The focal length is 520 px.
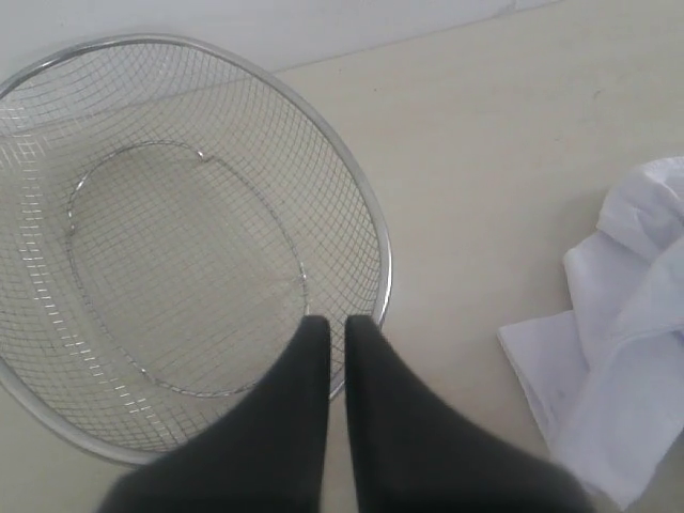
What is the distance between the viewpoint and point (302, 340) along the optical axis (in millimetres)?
97

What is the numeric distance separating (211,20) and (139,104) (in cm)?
8.9

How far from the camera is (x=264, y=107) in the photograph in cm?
41.9

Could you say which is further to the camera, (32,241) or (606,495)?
(32,241)

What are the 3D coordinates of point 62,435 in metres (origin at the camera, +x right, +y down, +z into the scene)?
(-0.108, 0.079, 0.206)

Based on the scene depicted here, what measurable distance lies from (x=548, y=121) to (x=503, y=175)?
2.68 inches

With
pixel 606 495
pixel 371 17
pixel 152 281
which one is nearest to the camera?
pixel 606 495

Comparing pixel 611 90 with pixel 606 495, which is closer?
pixel 606 495

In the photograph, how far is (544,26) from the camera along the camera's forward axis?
1.532 ft

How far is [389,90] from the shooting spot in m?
0.428

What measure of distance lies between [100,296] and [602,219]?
322 mm

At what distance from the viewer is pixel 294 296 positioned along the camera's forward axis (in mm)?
321

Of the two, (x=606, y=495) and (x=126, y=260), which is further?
(x=126, y=260)

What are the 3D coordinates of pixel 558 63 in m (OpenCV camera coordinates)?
(0.180, -0.140, 0.438)

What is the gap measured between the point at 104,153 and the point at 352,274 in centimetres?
21.2

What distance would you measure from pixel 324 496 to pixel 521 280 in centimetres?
16.7

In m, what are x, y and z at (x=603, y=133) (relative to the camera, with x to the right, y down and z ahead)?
(0.194, -0.074, 0.391)

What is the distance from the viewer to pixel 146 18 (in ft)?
1.256

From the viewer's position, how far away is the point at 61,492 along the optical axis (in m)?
0.262

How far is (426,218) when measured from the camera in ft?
1.156

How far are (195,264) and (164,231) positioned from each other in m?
0.036

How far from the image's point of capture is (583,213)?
351 millimetres

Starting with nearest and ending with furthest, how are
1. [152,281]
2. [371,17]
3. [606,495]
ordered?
1. [606,495]
2. [152,281]
3. [371,17]
